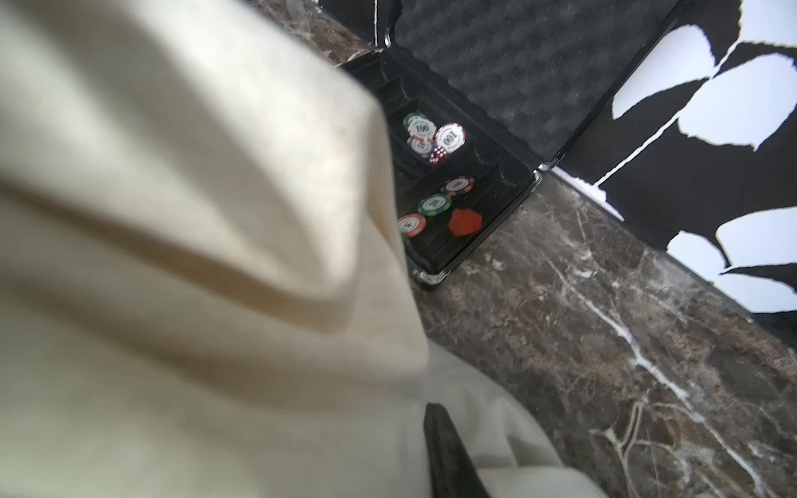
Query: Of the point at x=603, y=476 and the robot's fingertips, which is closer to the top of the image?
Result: The robot's fingertips are closer to the top edge than the point at x=603, y=476.
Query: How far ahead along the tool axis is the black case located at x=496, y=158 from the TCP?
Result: Around 31.4 cm to go.
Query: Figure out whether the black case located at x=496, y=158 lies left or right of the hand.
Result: Right, that's it.
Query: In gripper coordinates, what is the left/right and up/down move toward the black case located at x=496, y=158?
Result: Shift 12.9 cm to the right and 3.3 cm up.
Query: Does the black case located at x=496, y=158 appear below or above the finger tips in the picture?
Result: The black case located at x=496, y=158 appears above the finger tips in the picture.
